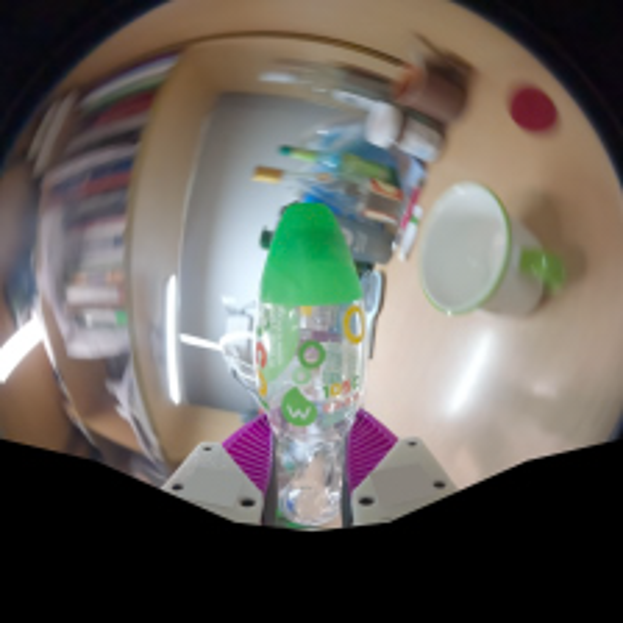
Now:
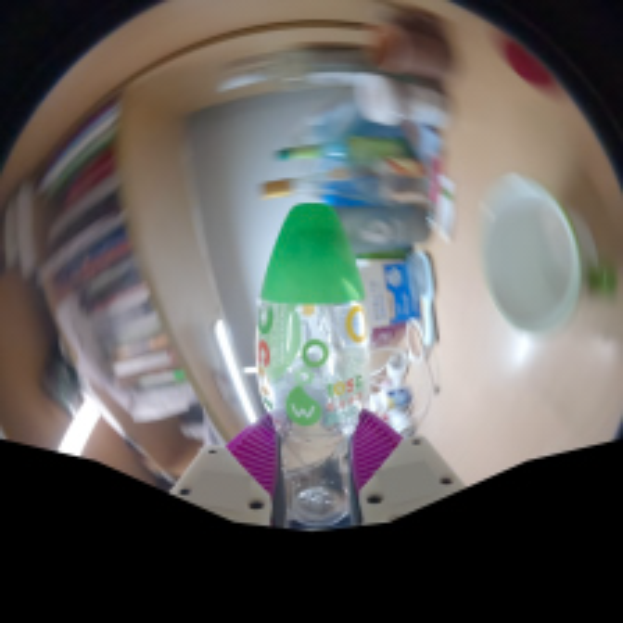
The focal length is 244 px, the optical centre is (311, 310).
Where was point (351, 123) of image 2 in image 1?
[353, 141]
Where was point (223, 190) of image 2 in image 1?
[221, 169]
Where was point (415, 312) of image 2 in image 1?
hidden
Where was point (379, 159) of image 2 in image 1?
[365, 178]
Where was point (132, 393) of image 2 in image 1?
[73, 324]
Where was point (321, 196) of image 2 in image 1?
[304, 193]
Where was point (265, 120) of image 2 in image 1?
[283, 120]
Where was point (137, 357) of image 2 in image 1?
[91, 286]
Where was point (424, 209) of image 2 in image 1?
[392, 234]
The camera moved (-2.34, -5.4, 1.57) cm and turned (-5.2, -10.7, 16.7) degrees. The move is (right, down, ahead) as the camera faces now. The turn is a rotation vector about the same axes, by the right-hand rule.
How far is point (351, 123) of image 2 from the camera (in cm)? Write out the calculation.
In image 1: (353, 141)
Lens distortion: too large to triangulate
Depth ≈ 31.5 cm
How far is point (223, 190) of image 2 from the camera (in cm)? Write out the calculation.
In image 1: (221, 169)
Lens distortion: too large to triangulate
Depth ≈ 56.5 cm
